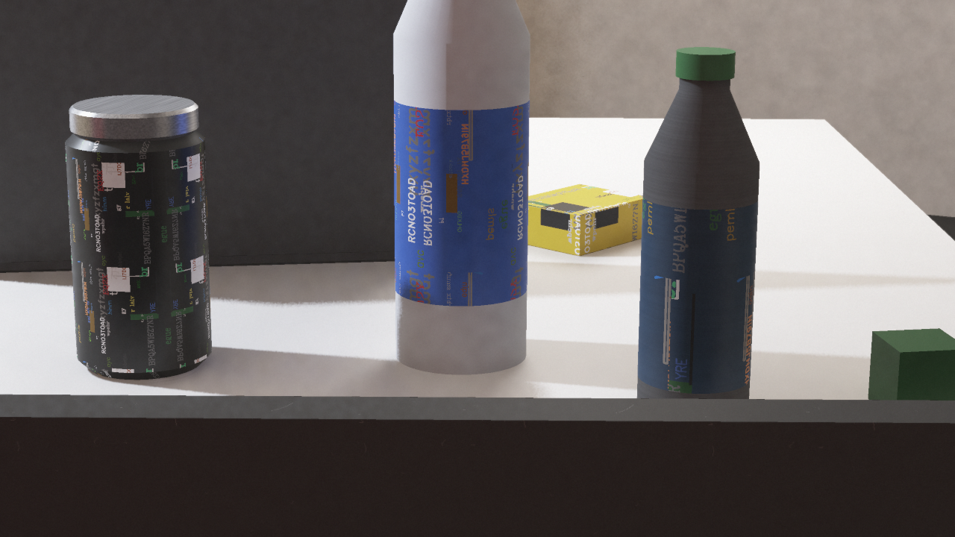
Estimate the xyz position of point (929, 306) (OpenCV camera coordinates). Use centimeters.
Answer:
(28.9, 2.5, 113.2)

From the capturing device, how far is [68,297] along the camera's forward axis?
1.14 meters

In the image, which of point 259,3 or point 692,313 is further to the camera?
point 259,3

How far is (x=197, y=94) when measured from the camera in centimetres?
116.3

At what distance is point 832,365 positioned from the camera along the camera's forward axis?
1.01m

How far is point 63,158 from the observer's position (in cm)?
117.1

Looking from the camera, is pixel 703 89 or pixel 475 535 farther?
pixel 703 89

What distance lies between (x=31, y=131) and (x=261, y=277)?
178 millimetres

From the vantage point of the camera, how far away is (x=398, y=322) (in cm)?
101.1

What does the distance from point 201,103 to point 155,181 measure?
225 millimetres

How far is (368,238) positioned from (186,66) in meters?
0.17

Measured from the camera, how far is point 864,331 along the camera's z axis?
107.8 centimetres

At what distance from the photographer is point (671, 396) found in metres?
0.92

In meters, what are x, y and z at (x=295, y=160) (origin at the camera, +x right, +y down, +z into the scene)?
(-0.123, -0.073, 1.193)

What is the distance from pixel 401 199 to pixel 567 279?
0.24m

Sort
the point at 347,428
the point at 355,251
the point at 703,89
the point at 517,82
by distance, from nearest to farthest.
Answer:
1. the point at 347,428
2. the point at 703,89
3. the point at 517,82
4. the point at 355,251

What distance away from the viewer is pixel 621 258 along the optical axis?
4.099 feet
